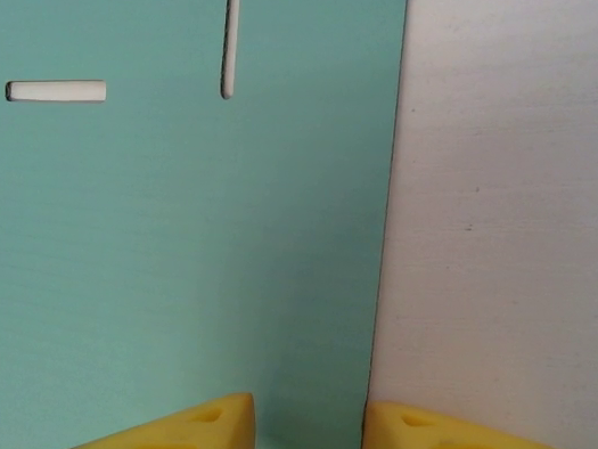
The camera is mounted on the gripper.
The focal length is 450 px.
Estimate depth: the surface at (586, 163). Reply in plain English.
The depth is 73 mm.
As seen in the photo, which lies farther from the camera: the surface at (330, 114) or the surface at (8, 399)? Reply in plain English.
I'd go with the surface at (8, 399).
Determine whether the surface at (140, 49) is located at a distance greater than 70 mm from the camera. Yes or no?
yes
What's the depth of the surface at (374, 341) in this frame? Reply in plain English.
Roughly 87 mm from the viewpoint.
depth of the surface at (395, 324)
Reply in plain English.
About 86 mm from the camera.
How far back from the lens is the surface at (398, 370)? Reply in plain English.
86 mm.
